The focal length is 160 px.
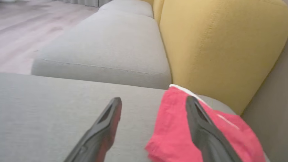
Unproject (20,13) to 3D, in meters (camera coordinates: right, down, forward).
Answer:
(-1.744, -0.952, 2.316)

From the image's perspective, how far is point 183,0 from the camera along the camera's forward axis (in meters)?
0.78

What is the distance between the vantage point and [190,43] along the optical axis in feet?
1.86

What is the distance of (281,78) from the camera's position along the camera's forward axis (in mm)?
517

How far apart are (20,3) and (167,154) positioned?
3.73 m

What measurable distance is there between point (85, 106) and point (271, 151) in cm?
63.6

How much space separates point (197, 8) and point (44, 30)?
6.107 ft

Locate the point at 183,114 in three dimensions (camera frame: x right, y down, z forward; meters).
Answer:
(0.068, 0.058, 0.268)

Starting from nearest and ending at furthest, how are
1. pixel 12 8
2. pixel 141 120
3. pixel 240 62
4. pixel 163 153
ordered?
pixel 163 153 → pixel 141 120 → pixel 240 62 → pixel 12 8

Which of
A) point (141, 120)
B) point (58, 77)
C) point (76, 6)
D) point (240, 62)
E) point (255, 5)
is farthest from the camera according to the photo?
point (76, 6)

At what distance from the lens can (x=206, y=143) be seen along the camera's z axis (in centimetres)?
7.4

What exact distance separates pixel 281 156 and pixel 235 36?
1.518 feet

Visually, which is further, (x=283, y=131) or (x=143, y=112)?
(x=283, y=131)

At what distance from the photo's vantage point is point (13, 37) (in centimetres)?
158.6

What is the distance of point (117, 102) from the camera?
0.328 feet

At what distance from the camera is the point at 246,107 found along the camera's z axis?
0.66 m

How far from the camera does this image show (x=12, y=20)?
79.31 inches

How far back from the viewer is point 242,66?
530mm

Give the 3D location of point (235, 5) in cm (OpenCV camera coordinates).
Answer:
(26.5, -21.9, 45.1)

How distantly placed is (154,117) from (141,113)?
3.2cm

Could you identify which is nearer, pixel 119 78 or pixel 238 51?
pixel 238 51

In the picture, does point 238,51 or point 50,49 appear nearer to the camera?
point 238,51

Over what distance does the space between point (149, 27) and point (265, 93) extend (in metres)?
0.86
